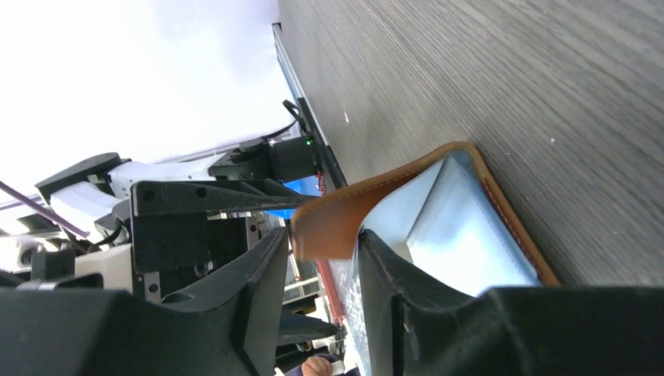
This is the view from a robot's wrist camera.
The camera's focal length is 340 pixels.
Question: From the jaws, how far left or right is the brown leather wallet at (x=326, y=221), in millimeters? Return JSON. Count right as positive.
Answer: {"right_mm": 2}

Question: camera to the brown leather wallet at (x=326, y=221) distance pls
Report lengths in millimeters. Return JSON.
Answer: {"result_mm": 137}

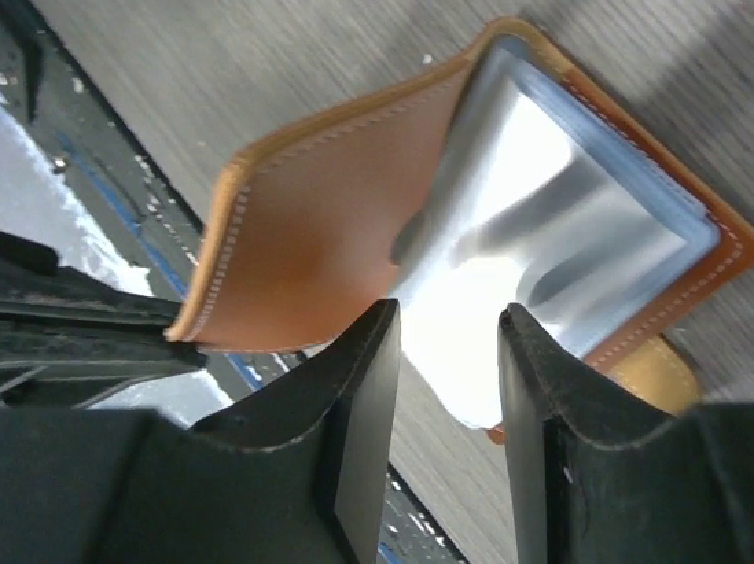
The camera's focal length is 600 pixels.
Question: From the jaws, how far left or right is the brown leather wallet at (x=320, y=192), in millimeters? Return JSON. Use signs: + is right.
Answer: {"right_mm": -21}

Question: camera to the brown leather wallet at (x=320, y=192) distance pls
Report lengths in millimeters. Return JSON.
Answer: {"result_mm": 106}

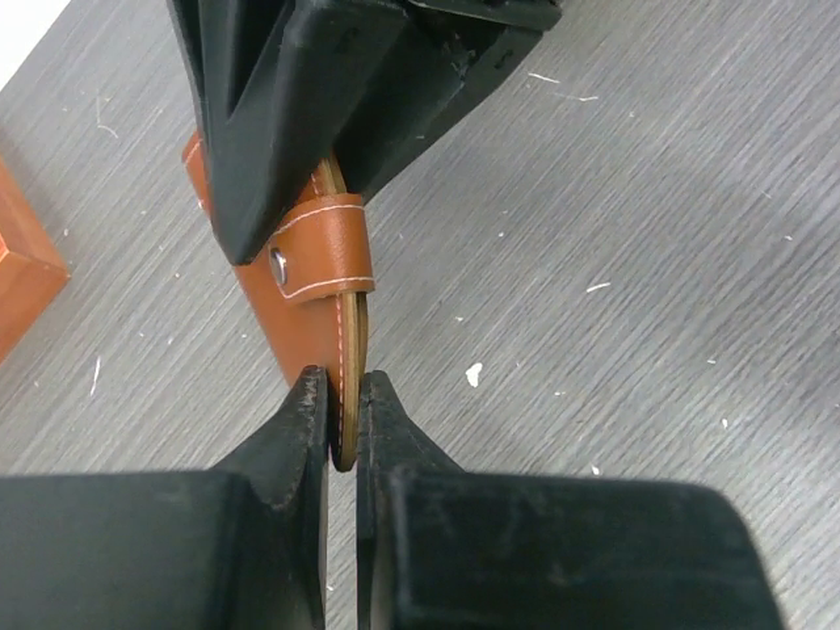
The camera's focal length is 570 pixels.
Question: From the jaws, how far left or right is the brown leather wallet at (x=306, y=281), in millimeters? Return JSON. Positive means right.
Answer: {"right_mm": -8}

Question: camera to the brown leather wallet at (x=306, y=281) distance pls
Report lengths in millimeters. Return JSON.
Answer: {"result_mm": 131}

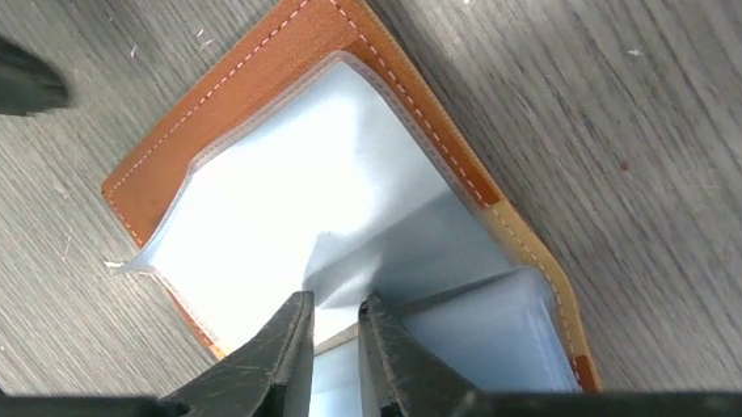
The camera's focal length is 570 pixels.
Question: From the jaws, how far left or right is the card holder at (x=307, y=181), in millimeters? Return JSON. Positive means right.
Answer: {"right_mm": -5}

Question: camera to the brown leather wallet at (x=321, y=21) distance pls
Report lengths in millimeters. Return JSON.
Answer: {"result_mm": 113}

